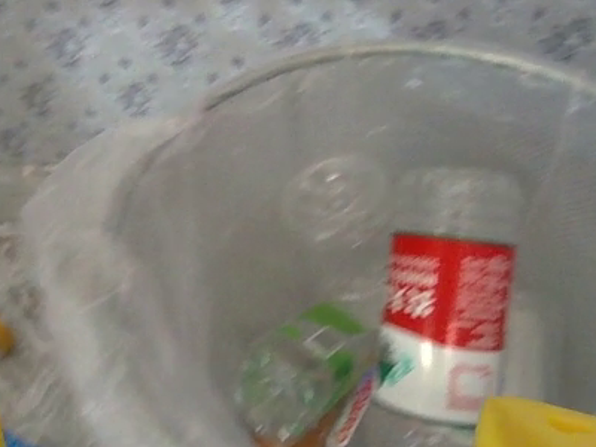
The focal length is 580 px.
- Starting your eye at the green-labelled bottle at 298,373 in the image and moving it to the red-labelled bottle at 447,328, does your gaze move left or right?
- Right
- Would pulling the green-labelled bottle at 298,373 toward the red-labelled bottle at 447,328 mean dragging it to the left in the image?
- No
